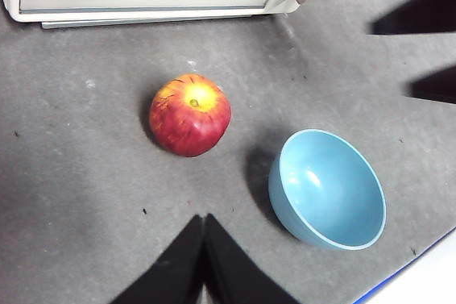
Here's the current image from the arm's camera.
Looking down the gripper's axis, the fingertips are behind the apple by 196mm.
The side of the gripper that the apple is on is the left.
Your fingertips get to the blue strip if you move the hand 160mm right, 214mm down and 185mm forward.
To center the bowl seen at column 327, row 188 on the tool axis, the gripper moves 135mm right and 125mm down.
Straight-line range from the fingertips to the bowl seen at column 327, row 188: 313mm.
